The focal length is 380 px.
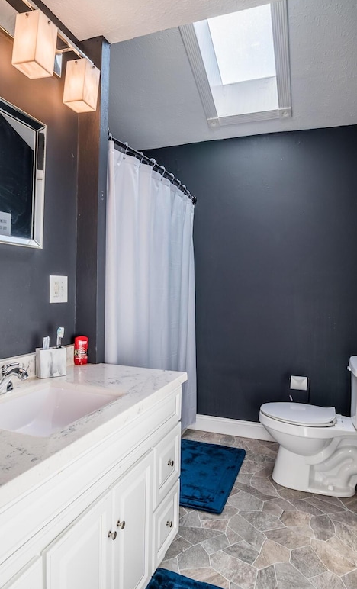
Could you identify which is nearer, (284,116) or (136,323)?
(136,323)

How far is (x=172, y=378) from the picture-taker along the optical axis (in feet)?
4.85

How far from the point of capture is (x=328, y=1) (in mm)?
1874

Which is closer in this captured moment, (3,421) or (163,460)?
(3,421)

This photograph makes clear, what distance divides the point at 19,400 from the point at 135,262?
3.24 ft

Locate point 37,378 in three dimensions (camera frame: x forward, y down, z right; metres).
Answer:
(1.47, 0.32, -0.55)

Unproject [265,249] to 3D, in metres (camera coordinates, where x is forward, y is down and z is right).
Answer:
(2.82, -0.33, 0.64)

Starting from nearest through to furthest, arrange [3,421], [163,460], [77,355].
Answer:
[3,421] < [163,460] < [77,355]

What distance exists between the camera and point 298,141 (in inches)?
107

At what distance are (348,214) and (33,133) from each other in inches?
81.3

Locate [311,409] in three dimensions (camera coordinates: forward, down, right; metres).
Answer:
(2.31, 0.70, 0.81)

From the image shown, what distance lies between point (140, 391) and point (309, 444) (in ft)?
4.05

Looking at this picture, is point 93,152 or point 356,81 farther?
point 356,81

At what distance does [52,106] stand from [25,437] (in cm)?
136

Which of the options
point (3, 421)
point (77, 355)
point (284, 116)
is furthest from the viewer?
point (284, 116)

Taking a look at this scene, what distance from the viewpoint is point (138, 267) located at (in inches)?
82.9

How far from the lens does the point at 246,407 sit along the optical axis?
2.88 meters

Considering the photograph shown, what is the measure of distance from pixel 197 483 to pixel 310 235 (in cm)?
179

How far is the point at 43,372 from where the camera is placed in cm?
146

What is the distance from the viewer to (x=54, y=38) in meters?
1.32

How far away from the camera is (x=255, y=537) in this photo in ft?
5.75

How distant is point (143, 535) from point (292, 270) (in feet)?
6.56

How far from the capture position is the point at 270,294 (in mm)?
2809
